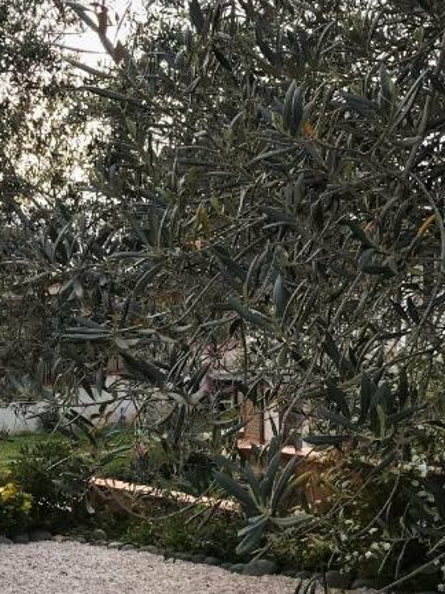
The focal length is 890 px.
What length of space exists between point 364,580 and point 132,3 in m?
3.80

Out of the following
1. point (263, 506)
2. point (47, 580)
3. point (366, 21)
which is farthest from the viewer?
point (47, 580)

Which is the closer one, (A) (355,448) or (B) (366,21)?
(A) (355,448)

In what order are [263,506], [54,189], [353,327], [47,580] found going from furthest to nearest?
[47,580], [54,189], [353,327], [263,506]

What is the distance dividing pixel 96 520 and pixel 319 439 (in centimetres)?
447

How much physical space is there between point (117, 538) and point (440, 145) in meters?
4.11

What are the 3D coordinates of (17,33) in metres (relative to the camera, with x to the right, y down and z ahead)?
(-0.75, -0.96, 3.37)

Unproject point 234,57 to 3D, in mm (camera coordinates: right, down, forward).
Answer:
(31, -621, 2376)

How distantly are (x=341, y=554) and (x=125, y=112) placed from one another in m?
3.68

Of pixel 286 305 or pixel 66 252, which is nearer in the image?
pixel 286 305

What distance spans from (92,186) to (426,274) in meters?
1.08

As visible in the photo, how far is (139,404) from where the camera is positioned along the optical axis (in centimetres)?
207

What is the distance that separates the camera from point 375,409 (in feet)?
4.69

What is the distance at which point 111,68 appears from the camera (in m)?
2.49

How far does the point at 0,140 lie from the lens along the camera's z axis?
11.0 ft

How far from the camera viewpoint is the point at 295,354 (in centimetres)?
171

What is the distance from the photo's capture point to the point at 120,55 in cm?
223

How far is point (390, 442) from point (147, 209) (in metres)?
0.82

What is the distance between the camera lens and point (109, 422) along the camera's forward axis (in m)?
2.15

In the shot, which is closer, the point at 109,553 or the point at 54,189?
the point at 54,189

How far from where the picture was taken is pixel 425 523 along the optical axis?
79.0 inches

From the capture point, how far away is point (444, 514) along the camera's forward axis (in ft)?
5.46

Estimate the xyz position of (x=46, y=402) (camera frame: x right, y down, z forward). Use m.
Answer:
(-0.45, 0.27, 2.27)
